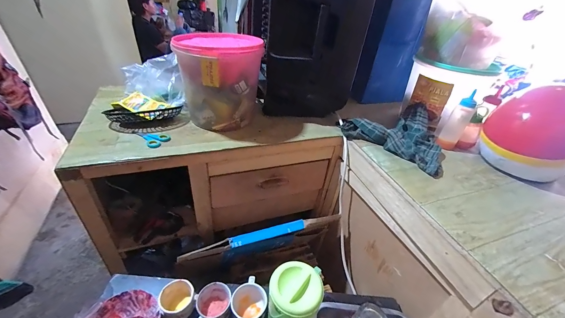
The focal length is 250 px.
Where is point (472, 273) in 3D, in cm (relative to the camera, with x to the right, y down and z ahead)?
(36.9, 22.3, 48.1)

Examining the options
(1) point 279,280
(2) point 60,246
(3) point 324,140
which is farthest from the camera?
(2) point 60,246

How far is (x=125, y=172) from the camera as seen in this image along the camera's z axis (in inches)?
25.60

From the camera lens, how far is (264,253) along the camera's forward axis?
34.63 inches

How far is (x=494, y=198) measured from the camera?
0.643 m

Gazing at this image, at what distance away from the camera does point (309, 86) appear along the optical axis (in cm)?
80.1

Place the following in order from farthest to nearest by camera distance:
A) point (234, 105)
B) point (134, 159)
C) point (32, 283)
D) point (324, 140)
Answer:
point (32, 283), point (324, 140), point (234, 105), point (134, 159)

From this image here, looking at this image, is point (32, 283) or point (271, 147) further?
point (32, 283)

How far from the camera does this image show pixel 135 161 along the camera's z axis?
640 millimetres

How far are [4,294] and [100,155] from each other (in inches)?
56.92

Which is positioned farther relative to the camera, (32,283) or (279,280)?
(32,283)

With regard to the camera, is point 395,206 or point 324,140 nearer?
point 395,206

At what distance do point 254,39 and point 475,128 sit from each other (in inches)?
29.69

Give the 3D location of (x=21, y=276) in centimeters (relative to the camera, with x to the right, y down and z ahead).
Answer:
(-152.0, 68.4, 144.5)

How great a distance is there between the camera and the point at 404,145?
743 mm

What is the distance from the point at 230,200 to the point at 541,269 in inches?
29.83

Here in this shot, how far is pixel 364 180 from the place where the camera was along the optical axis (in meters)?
0.763

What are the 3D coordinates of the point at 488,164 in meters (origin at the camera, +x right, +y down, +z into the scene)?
(0.645, 0.018, 0.778)

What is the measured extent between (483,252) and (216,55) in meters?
0.736

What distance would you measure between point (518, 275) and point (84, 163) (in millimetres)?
949

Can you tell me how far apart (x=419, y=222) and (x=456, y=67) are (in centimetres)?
55.6

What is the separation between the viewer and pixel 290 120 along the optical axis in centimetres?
87.0

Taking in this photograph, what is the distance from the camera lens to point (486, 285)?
18.00 inches
